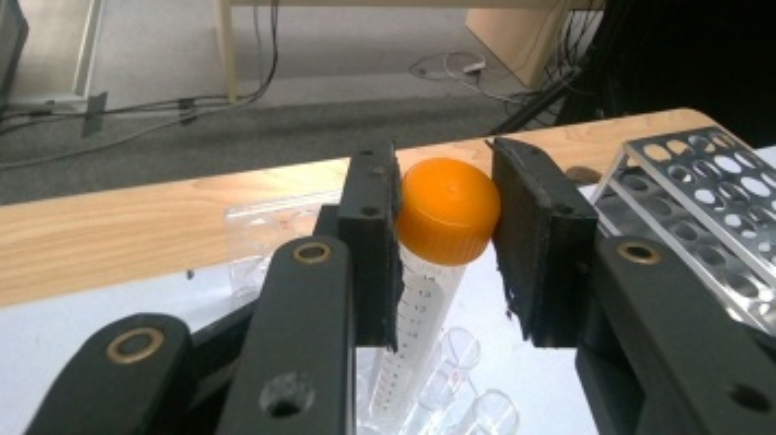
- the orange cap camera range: 95mm
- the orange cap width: 19mm
